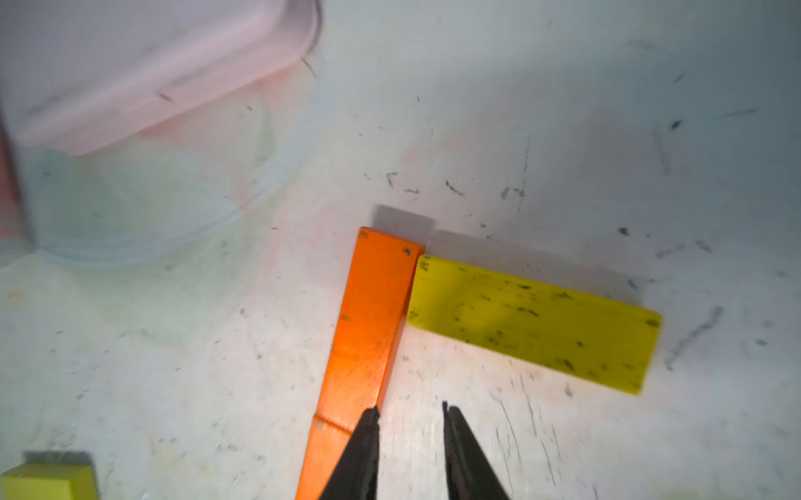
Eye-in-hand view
Q1. Determine whether the yellow block at pixel [588, 336] is narrower than 6.5 cm.
A1. yes

Q2. What's the depth to the yellow block at pixel [588, 336]?
A2. 10.4 cm

